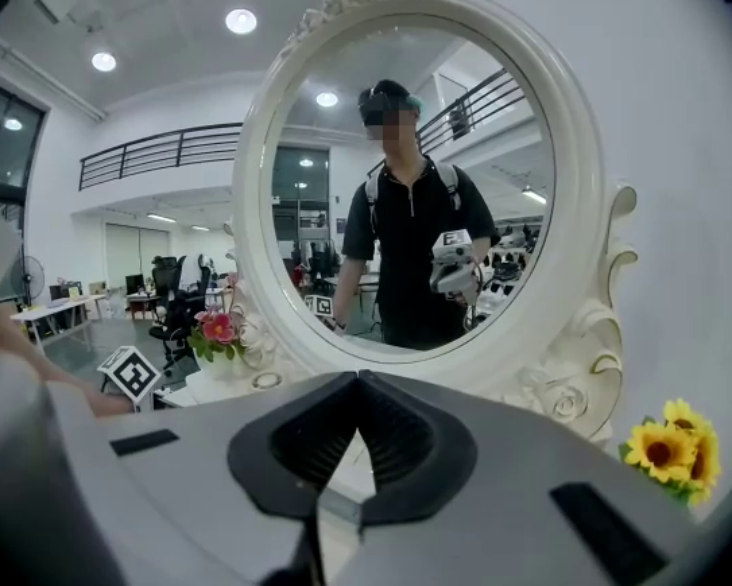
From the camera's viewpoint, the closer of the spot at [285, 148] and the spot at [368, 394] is the spot at [368, 394].
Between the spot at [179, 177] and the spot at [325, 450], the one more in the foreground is the spot at [325, 450].
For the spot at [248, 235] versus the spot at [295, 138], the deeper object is the spot at [295, 138].
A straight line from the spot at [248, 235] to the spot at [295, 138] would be 4.35 m long.
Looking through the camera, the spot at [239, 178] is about 0.31 m away.
